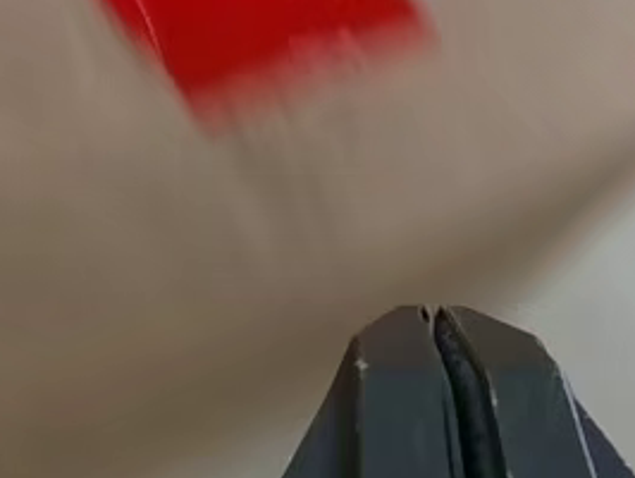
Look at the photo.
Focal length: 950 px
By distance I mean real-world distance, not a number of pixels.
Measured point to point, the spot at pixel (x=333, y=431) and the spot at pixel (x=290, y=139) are 2.5 inches apart.
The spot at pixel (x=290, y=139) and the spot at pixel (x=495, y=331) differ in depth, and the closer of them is the spot at pixel (x=495, y=331).
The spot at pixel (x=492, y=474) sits 2.5 inches from the camera.
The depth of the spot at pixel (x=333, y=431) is 2.8 inches.
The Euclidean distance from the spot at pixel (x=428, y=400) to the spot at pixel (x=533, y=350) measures 0.5 inches.
